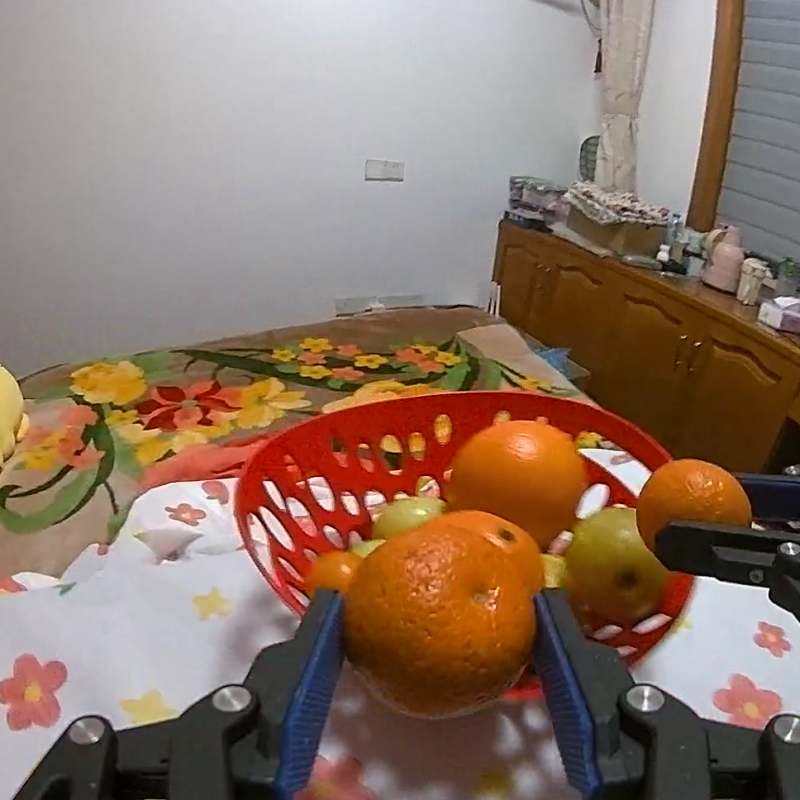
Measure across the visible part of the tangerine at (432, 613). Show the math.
Actual span ~ 4.2 cm
Edges: (344, 613), (535, 613)
Span in the image = 535 - 344 = 191 px
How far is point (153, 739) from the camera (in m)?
0.07
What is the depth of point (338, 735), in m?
0.23
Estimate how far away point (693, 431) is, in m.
1.48
